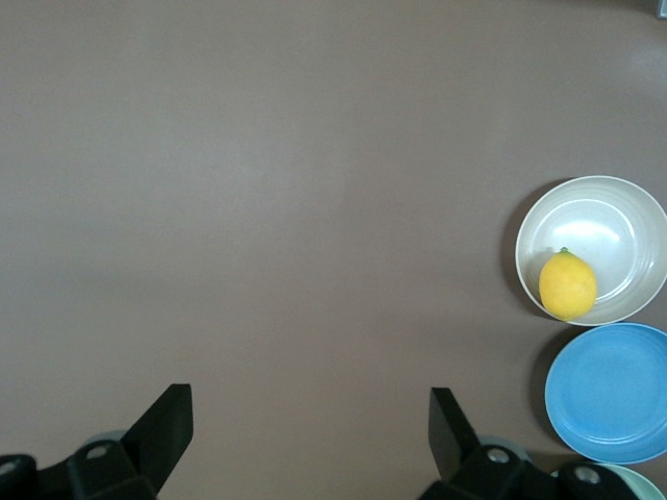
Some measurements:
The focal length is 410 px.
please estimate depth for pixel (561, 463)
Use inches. Around 22.6 inches
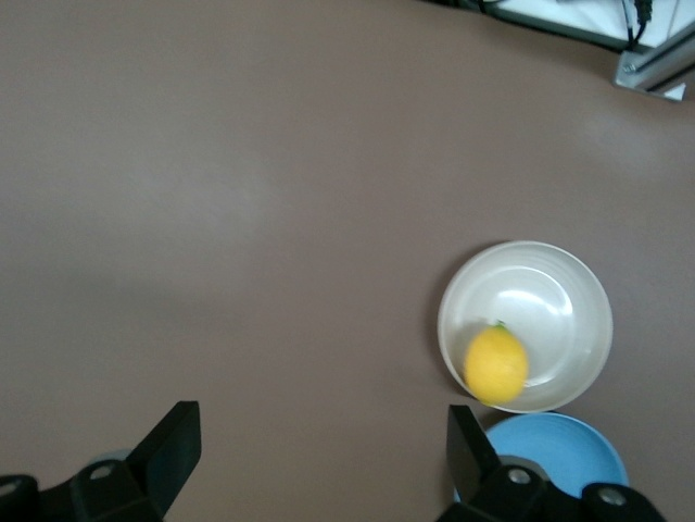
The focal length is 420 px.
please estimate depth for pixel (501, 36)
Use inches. Around 19.7 inches
